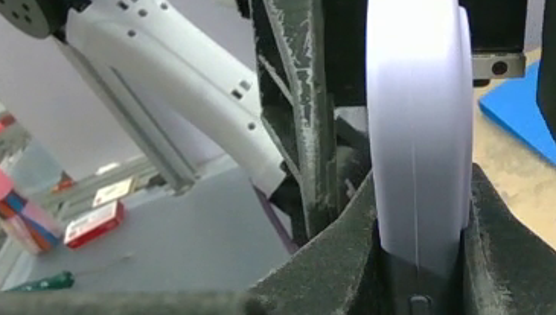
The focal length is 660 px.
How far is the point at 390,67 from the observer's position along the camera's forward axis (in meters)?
0.078

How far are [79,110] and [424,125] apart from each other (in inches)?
38.95

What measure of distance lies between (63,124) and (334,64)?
875mm

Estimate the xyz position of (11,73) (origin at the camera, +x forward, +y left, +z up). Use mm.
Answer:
(992, 351, 116)

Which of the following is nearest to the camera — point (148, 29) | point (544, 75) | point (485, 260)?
point (485, 260)

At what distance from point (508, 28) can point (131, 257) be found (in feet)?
2.216

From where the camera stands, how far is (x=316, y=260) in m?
0.092

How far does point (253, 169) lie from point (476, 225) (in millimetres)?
428

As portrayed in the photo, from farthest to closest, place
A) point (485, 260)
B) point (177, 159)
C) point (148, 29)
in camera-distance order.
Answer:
1. point (177, 159)
2. point (148, 29)
3. point (485, 260)

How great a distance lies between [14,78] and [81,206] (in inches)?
7.72

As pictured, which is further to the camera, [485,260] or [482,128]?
[482,128]

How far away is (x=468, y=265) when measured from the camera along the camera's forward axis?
0.087 meters

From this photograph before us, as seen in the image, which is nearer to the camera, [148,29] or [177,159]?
[148,29]

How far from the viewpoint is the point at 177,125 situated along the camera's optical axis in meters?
0.859

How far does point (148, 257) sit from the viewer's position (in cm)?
81.8

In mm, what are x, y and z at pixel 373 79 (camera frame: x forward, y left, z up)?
(79, -12, 9)

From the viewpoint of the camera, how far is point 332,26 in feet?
0.746

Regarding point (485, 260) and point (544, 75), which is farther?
point (544, 75)

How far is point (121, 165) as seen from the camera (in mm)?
1065

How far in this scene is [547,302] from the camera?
0.071 metres

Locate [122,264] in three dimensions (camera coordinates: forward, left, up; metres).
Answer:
(0.836, 0.172, -0.121)

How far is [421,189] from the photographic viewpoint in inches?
3.40

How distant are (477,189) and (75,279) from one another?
31.58 inches
